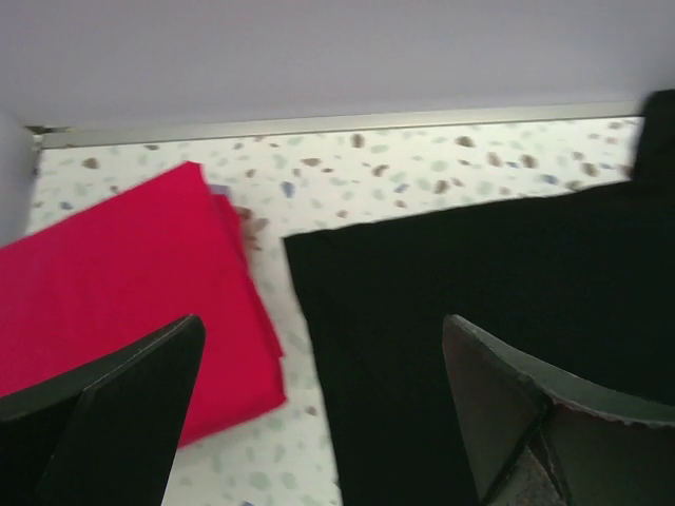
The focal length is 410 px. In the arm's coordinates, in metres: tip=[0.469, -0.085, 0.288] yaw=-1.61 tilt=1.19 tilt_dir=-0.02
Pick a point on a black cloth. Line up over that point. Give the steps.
Black cloth: pixel (565, 276)
Where the gripper would land: (340, 376)
Gap right in the image ≈ 0.237 m
Gap up in the image ≈ 0.100 m
Image right, in the arm's axes = (cos(yaw), sin(yaw)) = (cos(-1.61), sin(-1.61)) = (-0.039, -0.999)
Image up, in the arm's axes = (-sin(yaw), cos(yaw)) = (0.999, -0.039)
Move = gap right × image right + gap up × image up = 0.237 × (-0.039, -0.999) + 0.100 × (0.999, -0.039) = (0.091, -0.241) m
New position = tip + move = (0.469, -0.085) + (0.091, -0.241) = (0.560, -0.326) m
Length of the move = √(0.091² + (-0.241)²) = 0.258 m
Lined up to begin with (within 0.02 m)? 0.258 ≥ 0.02, so no
